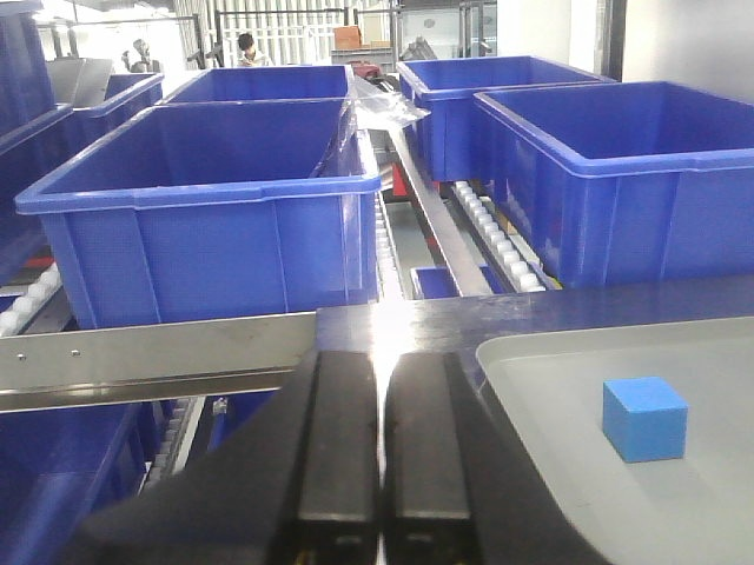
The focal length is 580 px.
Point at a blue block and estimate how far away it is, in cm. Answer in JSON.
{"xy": [645, 414], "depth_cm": 33.5}
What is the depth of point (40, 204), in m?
0.565
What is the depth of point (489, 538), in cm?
6.6
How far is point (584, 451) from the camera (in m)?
0.358
